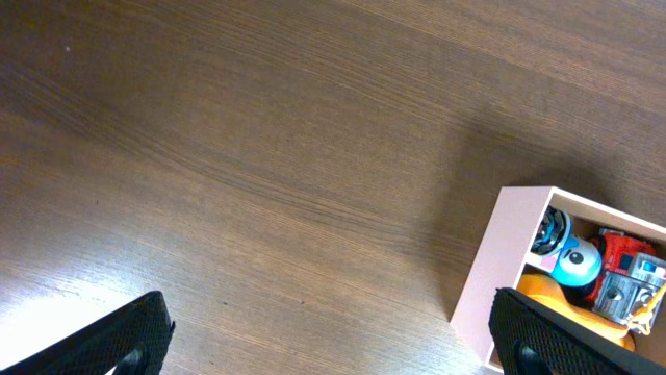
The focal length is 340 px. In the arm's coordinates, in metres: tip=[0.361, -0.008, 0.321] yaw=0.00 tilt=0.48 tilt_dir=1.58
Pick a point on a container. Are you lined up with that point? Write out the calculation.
Container: at (500, 260)
Going straight down, the gripper lands at: (334, 222)
Error right in the picture ~ 0.181 m
Error up in the picture ~ -0.034 m
Picture right, in the arm's axes = (cos(yaw), sin(yaw)) = (cos(0.00), sin(0.00)) = (1.000, 0.000)
Picture up, in the arm's axes = (-sin(yaw), cos(yaw)) = (0.000, 1.000)
Move = error right * picture right + error up * picture up = 0.181 * (1.000, 0.000) + (-0.034) * (0.000, 1.000) = (0.181, -0.034) m
Goal = tip + move = (0.361, -0.008) + (0.181, -0.034) = (0.542, -0.042) m
Distance to move = sqrt(0.181**2 + (-0.034)**2) = 0.184 m
Lined up (within 0.02 m)? 0.184 >= 0.02, so no
